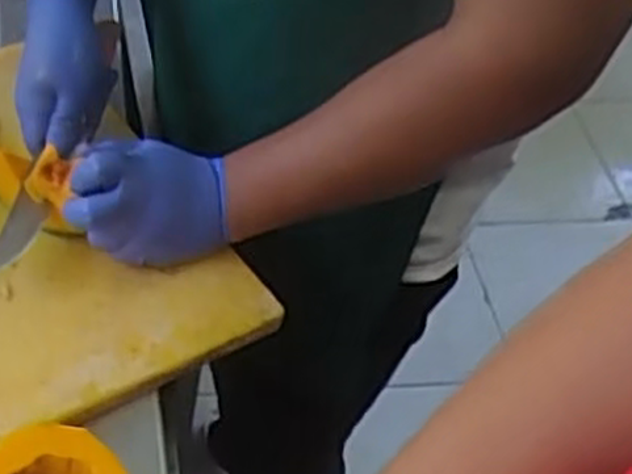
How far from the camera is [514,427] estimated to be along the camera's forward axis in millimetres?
428

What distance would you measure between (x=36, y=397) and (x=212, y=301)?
16.3 centimetres

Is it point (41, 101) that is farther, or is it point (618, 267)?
point (41, 101)

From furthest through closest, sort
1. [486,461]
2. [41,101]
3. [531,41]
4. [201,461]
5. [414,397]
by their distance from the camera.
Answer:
[414,397]
[201,461]
[41,101]
[531,41]
[486,461]

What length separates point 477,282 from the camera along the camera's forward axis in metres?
1.931

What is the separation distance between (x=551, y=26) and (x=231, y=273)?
0.961 ft

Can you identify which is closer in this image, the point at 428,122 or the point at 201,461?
the point at 428,122

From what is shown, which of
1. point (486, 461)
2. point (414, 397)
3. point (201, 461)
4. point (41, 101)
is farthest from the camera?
point (414, 397)

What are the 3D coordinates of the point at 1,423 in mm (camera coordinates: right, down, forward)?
(-213, 127, 638)

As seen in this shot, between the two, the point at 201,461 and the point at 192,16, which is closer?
the point at 192,16

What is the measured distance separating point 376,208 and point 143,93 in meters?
0.392

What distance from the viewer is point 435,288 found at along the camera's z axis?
97.3cm

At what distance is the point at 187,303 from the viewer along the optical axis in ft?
2.452

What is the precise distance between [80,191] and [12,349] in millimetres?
126

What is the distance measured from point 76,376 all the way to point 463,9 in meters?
0.362

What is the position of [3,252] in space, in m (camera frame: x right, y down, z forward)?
(-0.247, 0.012, 0.745)

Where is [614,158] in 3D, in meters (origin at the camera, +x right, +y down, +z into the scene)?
(0.711, -0.188, 2.515)

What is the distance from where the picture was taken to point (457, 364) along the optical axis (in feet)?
6.311

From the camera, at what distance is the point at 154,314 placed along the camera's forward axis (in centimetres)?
73.1

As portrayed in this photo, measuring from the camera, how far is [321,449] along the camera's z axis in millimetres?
1152

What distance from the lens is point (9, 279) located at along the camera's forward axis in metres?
0.719

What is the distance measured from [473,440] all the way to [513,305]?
1777 millimetres

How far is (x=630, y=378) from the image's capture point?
1.406 ft
